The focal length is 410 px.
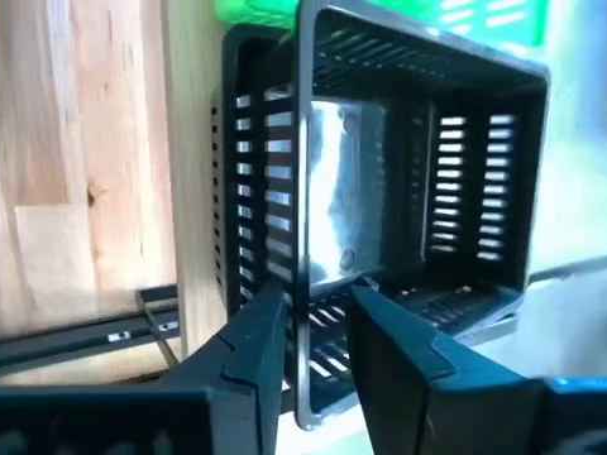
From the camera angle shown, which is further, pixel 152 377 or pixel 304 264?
pixel 152 377

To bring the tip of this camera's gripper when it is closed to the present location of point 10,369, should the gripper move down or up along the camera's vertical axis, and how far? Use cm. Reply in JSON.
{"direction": "down", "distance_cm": 7.7}

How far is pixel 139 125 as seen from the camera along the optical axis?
297 mm

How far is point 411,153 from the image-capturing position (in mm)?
238

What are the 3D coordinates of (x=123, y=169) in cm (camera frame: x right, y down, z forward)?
(-13.4, -4.3, 29.6)

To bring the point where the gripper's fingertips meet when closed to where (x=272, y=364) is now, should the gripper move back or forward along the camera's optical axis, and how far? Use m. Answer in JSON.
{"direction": "back", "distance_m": 0.035}

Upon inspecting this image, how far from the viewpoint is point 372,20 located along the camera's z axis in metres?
0.123

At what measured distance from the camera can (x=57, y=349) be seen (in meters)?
0.278

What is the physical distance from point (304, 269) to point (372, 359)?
1.35 inches

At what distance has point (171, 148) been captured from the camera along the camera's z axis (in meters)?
0.175

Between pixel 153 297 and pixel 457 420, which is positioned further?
pixel 153 297

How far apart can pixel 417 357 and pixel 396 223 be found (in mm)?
177

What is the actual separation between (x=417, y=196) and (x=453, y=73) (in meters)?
0.079

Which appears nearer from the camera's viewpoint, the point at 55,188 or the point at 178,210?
the point at 178,210

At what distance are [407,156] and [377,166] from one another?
0.023 m

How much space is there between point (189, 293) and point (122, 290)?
0.500 feet

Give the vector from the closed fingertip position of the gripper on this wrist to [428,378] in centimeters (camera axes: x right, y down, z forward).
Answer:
(1.5, 0.4, -4.7)

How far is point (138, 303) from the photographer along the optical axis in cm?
31.6

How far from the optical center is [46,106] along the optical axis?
0.263 metres

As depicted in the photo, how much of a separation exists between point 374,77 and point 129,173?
0.203 m

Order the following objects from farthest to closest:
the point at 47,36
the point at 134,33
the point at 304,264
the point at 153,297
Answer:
the point at 153,297
the point at 134,33
the point at 47,36
the point at 304,264

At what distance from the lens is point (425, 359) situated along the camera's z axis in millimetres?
67

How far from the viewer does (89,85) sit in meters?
0.274

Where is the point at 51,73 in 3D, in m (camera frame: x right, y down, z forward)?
(-0.168, -0.102, 0.261)

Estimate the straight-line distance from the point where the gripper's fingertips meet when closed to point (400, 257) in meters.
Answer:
0.145

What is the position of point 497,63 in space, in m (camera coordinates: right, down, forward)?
(0.079, -0.067, 0.172)

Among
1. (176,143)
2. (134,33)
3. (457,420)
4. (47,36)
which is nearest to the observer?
(457,420)
